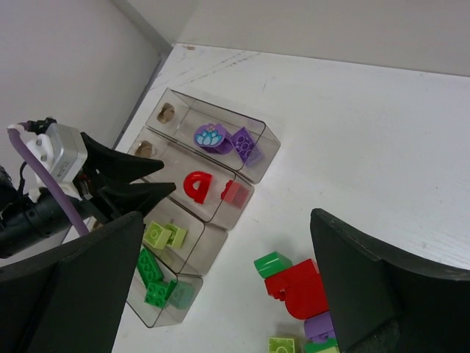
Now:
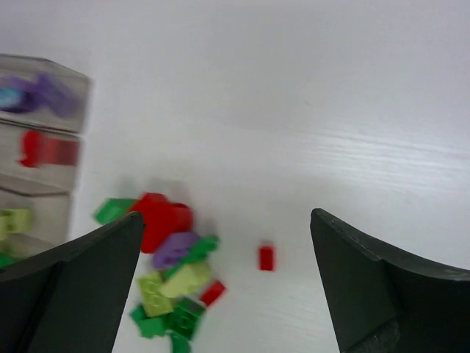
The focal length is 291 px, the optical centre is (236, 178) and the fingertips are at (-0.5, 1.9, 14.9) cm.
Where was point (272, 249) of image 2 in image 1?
out of view
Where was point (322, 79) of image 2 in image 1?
out of view
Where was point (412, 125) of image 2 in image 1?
out of view
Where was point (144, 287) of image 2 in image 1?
[272, 350]
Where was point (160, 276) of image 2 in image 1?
[294, 344]
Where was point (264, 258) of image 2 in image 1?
out of view
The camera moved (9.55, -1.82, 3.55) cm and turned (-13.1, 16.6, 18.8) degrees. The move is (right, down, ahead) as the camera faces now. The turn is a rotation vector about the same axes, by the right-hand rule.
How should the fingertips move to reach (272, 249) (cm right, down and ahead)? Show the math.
Match in image 1: out of view, so can't triangulate
Depth ≈ 30.0 cm
Right of the camera = (x - centre x) × depth / focal length = (272 - 236) × 30.0 / 291 = 3.7 cm
Down from the camera = (y - centre y) × depth / focal length = (249 - 178) × 30.0 / 291 = 7.3 cm
Offset = (right, down, depth) - fingertips = (3.7, 7.3, 30.0) - (-0.5, 1.9, 14.9) = (4.2, 5.4, 15.1) cm
Between the fingers? no
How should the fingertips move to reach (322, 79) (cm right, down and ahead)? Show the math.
Match in image 1: out of view, so can't triangulate
Depth ≈ 29.3 cm
Right of the camera = (x - centre x) × depth / focal length = (322 - 236) × 29.3 / 291 = 8.7 cm
Down from the camera = (y - centre y) × depth / focal length = (79 - 178) × 29.3 / 291 = -10.0 cm
Offset = (right, down, depth) - fingertips = (8.7, -10.0, 29.3) - (-0.5, 1.9, 14.9) = (9.2, -11.9, 14.4) cm
Between the fingers? no
